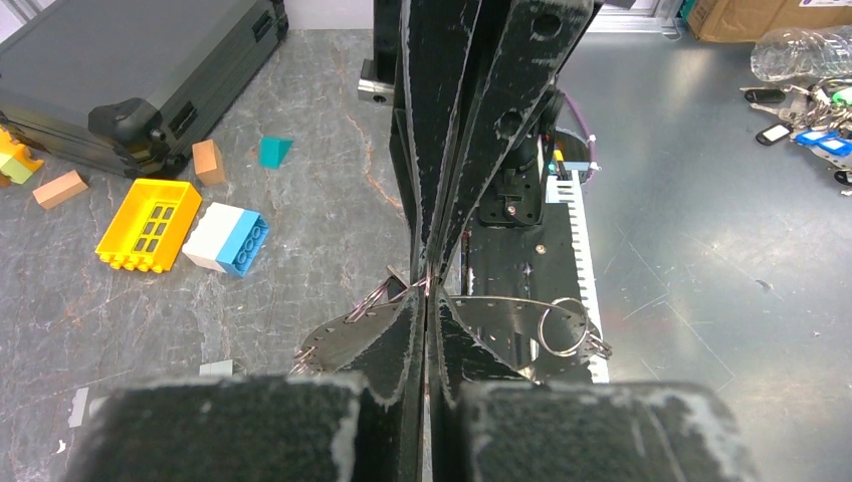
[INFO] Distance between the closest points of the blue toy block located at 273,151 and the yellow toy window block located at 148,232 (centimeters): 8
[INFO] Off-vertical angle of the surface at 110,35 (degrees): 82
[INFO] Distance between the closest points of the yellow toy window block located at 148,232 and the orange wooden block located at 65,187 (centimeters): 8
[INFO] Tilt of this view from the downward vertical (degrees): 31
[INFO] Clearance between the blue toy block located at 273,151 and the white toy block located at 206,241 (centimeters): 9
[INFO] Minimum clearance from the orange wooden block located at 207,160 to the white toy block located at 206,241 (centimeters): 6
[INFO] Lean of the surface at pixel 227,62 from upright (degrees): 5
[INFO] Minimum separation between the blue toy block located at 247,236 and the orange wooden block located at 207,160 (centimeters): 9
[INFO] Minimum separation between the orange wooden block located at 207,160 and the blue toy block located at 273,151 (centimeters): 4
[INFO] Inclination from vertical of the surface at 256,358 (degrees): 90
